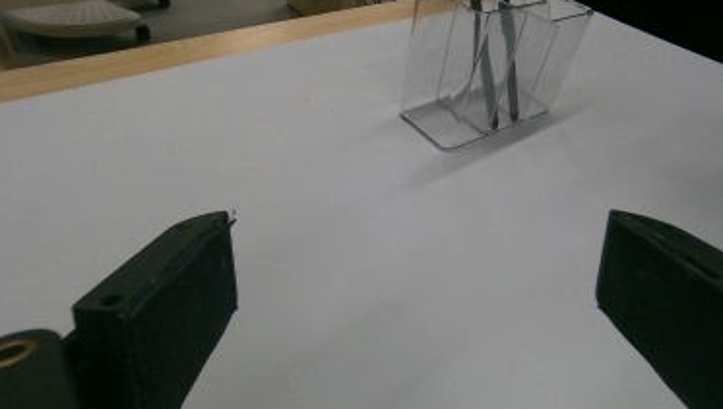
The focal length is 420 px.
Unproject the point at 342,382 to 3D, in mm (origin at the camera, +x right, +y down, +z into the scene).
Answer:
(-8, 78, 183)

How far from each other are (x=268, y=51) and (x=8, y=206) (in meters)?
0.242

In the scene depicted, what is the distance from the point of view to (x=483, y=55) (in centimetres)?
25.6

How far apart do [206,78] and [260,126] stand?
86 millimetres

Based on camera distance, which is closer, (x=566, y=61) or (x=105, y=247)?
(x=105, y=247)

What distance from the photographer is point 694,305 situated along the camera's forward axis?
0.069 meters

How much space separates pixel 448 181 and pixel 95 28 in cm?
172.3

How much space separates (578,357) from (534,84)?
0.201 metres

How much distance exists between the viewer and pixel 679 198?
288 mm

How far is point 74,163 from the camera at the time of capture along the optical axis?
0.885 ft

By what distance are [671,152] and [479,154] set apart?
0.164 m

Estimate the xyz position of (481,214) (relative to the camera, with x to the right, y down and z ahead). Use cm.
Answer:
(7.6, 0.6, 26.4)

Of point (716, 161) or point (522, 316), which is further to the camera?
point (716, 161)

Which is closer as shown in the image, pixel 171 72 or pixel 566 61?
pixel 566 61

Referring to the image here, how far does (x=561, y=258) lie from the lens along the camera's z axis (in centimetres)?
24.1

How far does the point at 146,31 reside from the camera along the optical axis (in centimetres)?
164.8

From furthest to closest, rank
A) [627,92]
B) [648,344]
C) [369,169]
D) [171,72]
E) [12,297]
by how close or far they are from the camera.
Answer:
1. [627,92]
2. [171,72]
3. [369,169]
4. [12,297]
5. [648,344]

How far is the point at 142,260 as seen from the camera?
0.224ft

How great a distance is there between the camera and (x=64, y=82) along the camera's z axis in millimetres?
369

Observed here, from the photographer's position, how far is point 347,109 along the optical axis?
0.337m

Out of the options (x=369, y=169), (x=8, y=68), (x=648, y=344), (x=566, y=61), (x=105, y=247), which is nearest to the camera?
(x=648, y=344)

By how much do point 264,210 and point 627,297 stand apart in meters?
0.202

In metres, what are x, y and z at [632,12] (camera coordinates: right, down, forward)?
(0.629, -0.445, 0.949)
